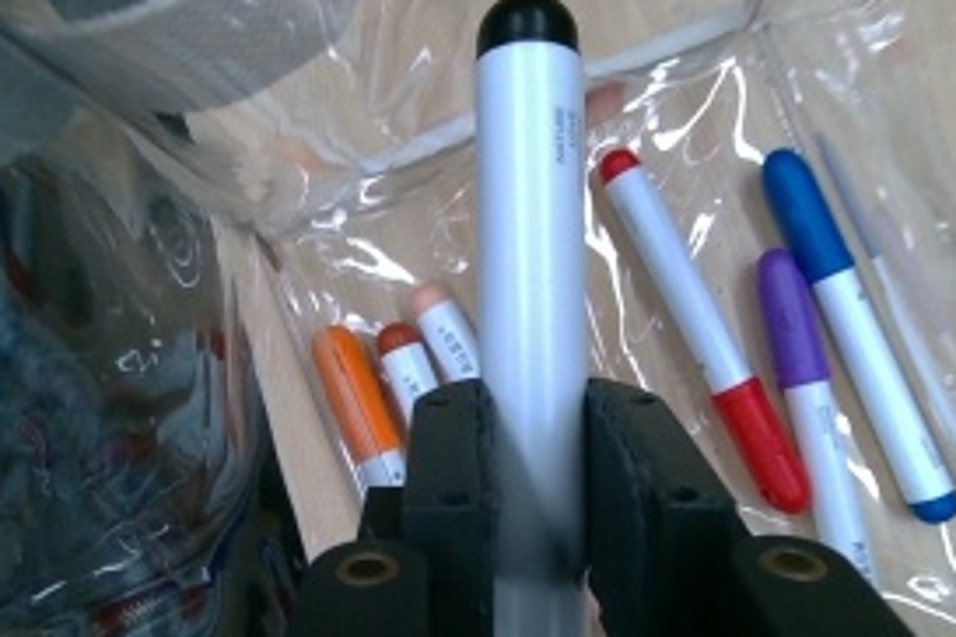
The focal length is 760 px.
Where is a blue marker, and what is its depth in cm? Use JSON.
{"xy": [796, 201], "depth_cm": 25.4}
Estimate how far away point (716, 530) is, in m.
0.074
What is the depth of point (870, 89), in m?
0.270
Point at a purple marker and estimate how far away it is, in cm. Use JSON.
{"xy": [800, 365], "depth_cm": 24.9}
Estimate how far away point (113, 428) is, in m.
0.290
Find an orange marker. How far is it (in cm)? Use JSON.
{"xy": [351, 390], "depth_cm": 25.6}
